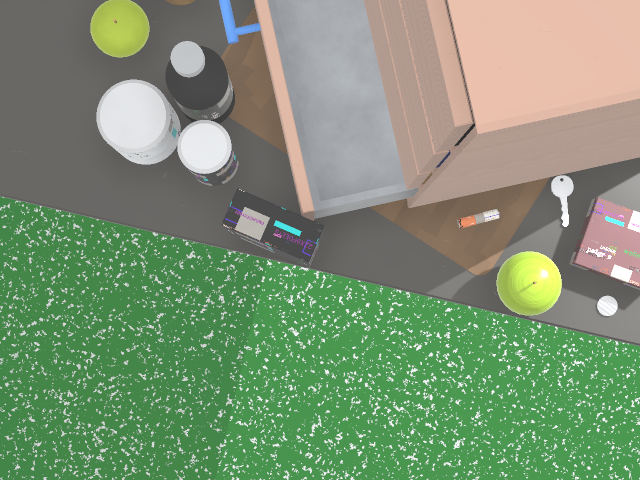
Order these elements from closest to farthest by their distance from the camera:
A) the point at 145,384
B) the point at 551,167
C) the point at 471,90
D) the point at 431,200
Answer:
the point at 471,90 < the point at 551,167 < the point at 431,200 < the point at 145,384

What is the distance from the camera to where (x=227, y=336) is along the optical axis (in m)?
2.333

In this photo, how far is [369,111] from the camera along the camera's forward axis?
1416mm

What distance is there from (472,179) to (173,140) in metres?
0.344

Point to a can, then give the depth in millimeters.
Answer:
(138, 122), 1312 millimeters

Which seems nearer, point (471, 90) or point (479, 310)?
point (471, 90)

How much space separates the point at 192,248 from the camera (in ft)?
7.682

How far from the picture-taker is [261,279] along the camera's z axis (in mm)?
2339

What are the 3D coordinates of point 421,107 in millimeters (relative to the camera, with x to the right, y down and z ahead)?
(76, -100, 994)

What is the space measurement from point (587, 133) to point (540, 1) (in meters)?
0.187

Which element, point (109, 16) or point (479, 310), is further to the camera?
point (479, 310)

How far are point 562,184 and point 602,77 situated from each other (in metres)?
0.598

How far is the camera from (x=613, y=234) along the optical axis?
54.74 inches

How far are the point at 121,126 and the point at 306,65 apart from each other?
0.734 ft

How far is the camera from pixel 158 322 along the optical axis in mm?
2334

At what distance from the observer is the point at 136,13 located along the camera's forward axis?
138.0cm

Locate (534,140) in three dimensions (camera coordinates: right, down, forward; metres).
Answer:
(0.155, -0.072, 0.954)

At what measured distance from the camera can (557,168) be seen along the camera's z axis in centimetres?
131.0

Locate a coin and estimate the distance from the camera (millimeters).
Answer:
(607, 305), 1413 millimeters
